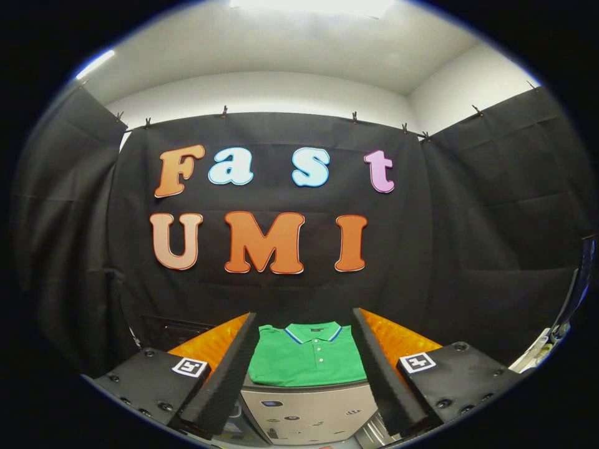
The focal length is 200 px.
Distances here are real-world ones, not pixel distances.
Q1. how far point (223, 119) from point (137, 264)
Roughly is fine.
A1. It's about 104 centimetres.

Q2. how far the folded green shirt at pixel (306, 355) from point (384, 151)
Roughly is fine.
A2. It's about 120 centimetres.

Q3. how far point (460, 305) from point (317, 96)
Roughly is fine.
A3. It's about 194 centimetres.

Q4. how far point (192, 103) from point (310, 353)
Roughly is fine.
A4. It's about 184 centimetres.

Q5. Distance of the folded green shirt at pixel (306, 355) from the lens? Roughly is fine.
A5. The camera is 42 centimetres from the folded green shirt at pixel (306, 355).

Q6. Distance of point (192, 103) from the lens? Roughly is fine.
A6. About 110 centimetres.

